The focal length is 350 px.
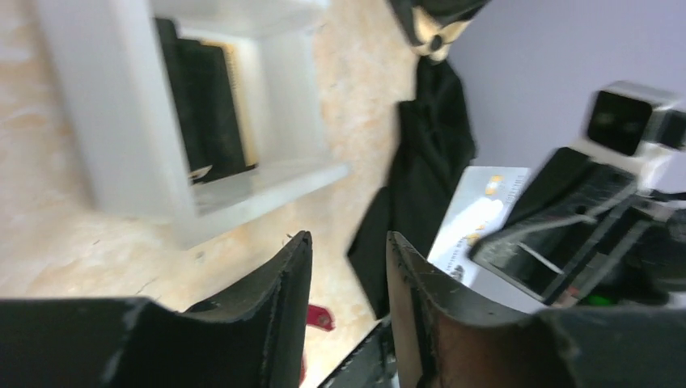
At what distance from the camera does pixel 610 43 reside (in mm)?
618

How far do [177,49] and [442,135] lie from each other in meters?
0.481

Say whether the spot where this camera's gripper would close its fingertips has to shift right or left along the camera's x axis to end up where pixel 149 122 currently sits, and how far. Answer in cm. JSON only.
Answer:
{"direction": "left", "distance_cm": 7.0}

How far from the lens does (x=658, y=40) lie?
0.586 m

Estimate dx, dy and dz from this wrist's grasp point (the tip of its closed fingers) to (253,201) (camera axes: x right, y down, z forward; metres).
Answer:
(-0.046, -0.016, 0.018)

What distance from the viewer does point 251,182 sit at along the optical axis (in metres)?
0.229

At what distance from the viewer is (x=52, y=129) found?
0.160 metres

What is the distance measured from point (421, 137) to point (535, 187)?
296 mm

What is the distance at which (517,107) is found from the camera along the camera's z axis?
2.324 feet

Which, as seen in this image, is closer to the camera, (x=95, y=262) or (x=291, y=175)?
(x=95, y=262)

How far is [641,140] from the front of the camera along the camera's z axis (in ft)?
0.757

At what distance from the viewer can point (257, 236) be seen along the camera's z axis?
0.277 m

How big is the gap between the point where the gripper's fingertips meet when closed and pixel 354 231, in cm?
27.0

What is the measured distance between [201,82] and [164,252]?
0.351ft

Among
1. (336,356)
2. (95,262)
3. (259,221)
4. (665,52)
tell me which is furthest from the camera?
(665,52)

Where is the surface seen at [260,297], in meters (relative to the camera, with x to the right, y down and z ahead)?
(-0.020, 0.024, 0.080)

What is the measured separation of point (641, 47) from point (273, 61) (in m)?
0.666

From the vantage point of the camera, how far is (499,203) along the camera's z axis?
0.632 ft

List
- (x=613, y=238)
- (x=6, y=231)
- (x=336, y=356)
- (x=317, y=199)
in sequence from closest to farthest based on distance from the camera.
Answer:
(x=6, y=231) < (x=613, y=238) < (x=317, y=199) < (x=336, y=356)

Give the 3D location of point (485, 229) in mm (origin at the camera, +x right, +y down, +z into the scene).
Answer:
(78, 20, 199)

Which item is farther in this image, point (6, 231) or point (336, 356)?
point (336, 356)

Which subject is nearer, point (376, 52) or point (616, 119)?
point (616, 119)

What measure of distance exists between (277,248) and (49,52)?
19.3 cm

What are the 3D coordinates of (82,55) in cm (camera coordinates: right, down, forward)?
(-11.7, -6.1, 15.2)

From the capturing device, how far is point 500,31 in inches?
27.58

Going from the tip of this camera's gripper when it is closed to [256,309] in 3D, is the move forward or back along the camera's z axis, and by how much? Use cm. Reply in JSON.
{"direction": "back", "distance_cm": 7.8}

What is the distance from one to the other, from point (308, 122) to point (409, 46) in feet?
1.337
